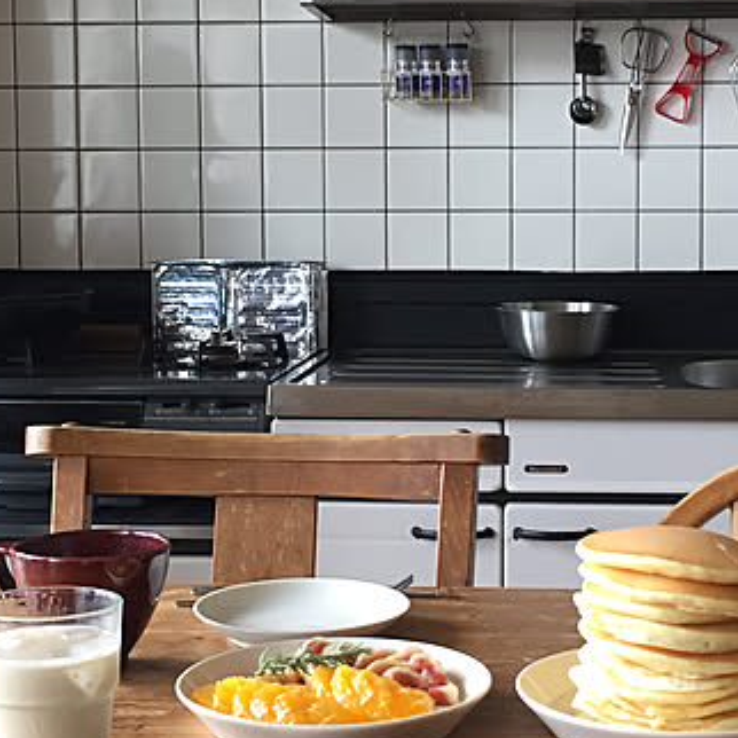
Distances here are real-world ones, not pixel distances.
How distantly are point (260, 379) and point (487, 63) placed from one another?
0.88m

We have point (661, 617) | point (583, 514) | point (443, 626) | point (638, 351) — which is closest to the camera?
point (661, 617)

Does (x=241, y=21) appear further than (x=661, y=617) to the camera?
Yes

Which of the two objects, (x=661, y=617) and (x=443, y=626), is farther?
(x=443, y=626)

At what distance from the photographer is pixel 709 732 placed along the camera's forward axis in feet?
3.11

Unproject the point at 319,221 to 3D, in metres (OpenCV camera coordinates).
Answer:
(-0.10, -0.30, 3.25)

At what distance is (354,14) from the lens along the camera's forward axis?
309 centimetres

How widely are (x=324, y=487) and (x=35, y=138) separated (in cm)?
189

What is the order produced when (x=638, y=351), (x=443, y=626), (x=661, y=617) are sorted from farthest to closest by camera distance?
(x=638, y=351) → (x=443, y=626) → (x=661, y=617)

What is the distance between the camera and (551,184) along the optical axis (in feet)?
10.4

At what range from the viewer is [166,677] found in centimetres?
119

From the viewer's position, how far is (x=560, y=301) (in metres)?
3.17

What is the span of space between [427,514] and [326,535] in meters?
0.17

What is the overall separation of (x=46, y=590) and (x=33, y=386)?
5.79 ft

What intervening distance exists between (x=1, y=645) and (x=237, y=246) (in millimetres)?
2371

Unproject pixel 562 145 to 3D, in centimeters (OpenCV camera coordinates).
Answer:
(39, -45, 316)

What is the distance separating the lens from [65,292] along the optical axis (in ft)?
10.7

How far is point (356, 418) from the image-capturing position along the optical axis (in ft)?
8.55

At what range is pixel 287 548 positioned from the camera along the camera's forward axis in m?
1.66

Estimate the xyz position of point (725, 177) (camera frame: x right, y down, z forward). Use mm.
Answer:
(715, -384, 3126)

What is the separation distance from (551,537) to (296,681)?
1.53m

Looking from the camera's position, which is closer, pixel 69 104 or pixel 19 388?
pixel 19 388

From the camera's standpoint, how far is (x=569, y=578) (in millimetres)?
2533
